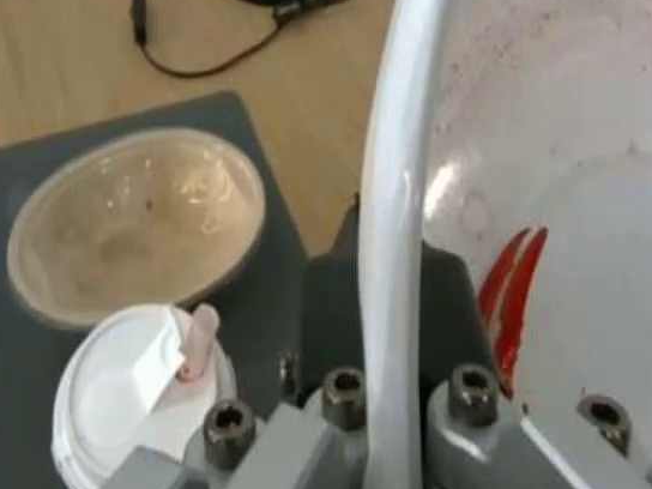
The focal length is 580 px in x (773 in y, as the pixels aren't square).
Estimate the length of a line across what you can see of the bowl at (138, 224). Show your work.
Actual size ≈ 21.5 cm
Edges: (7, 257), (264, 193)
Size in pixels = √((264 - 7)² + (257 - 193)²) = 265 px
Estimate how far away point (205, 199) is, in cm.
55.0
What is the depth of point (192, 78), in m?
0.691
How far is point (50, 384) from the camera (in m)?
0.485
